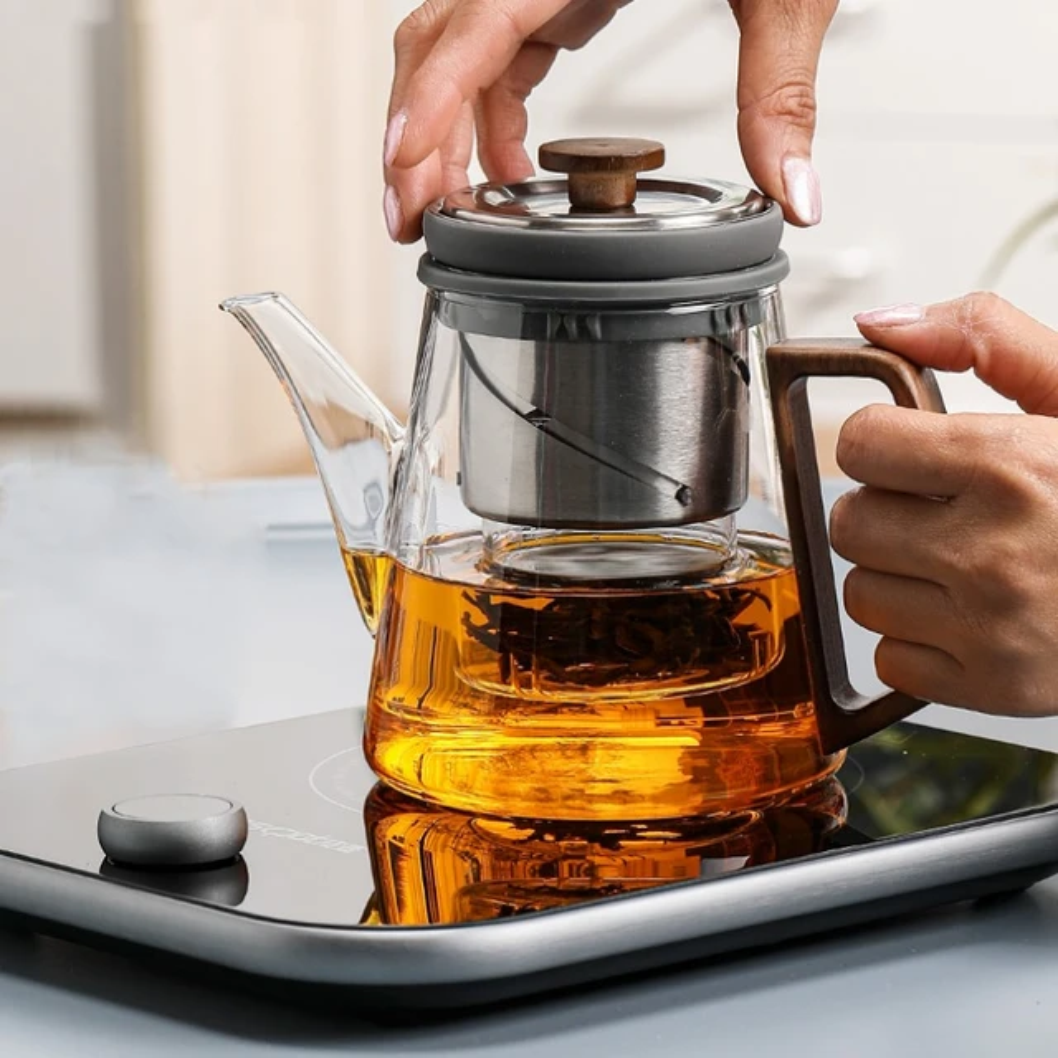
need width of the teapot handle at (810, 518)

44 millimetres.

need width of the glass teapot at (594, 501)

157 millimetres.

What's the physical length of the gray silicone ring at (607, 290)?

82 millimetres.

Tell me how long the teapot handle at (810, 518) is, end to end.

95 millimetres.

Longest visible extent of the teapot lid at (602, 220)?

82 millimetres.

I'd like the distance from the camera to the teapot lid at (602, 220).

730 millimetres.

